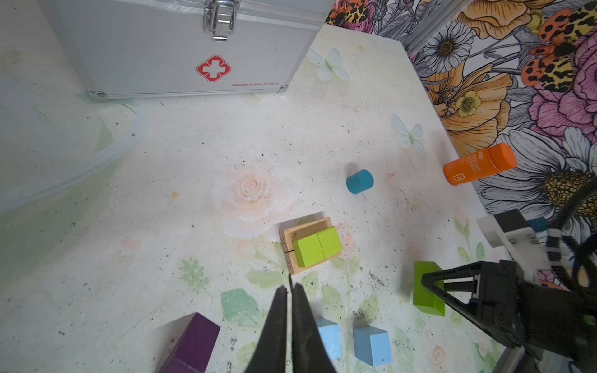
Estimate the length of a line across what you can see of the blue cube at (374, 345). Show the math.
Actual size: about 4.2 cm
Edges: (354, 348), (389, 344)
Size in the image = sqrt((389 - 354)^2 + (348 - 344)^2) = 35 px
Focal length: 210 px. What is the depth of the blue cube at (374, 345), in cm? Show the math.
Distance = focal length * actual size / size in the image = 210 * 4.2 / 35 = 25.2 cm
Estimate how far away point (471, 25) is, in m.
0.552
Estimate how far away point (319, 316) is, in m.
0.260
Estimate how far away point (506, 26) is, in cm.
50.2
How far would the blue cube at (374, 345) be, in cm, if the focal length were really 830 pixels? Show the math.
Distance = focal length * actual size / size in the image = 830 * 4.2 / 35 = 99.6 cm
